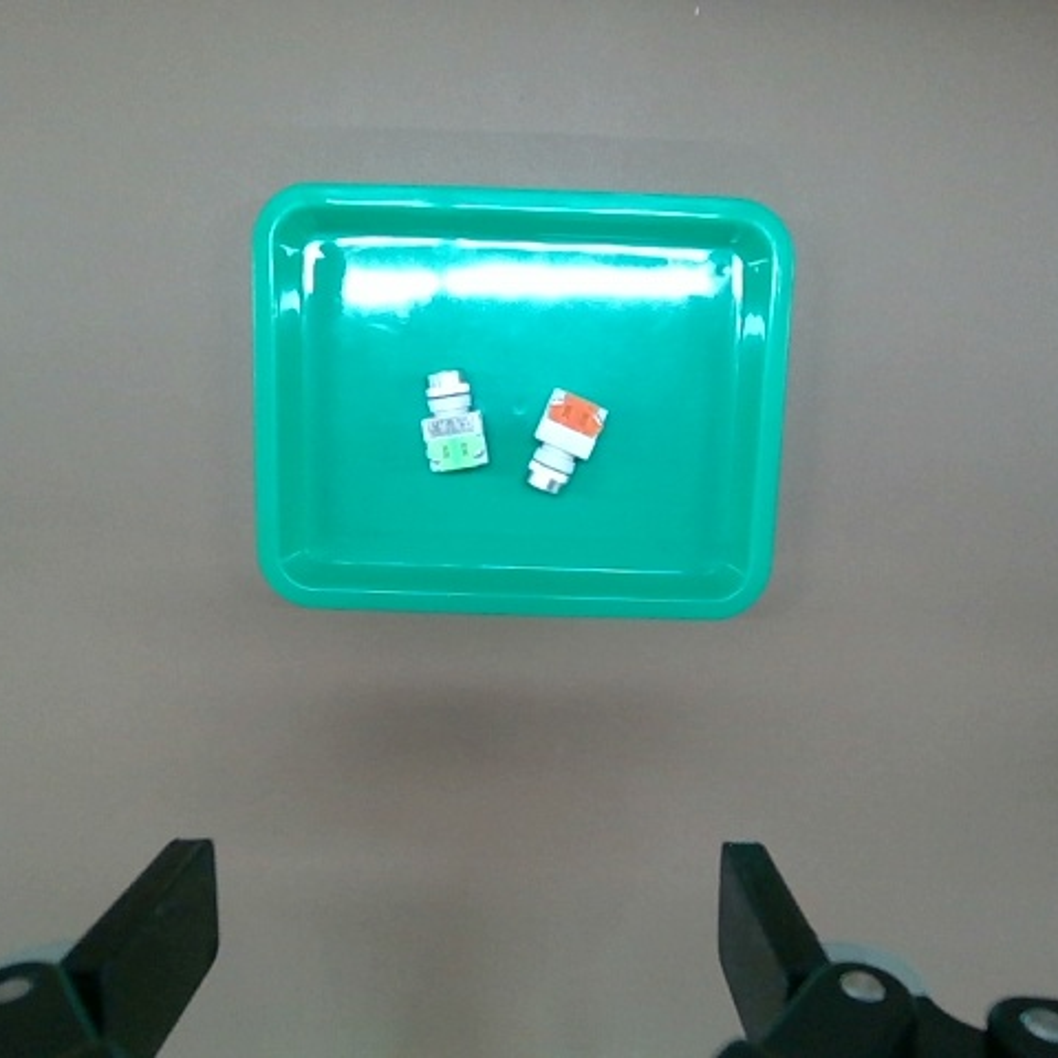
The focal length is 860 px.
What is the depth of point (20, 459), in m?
0.566
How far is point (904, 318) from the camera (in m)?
0.556
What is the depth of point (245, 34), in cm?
52.5
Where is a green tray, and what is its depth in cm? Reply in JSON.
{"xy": [642, 303], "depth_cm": 55.5}
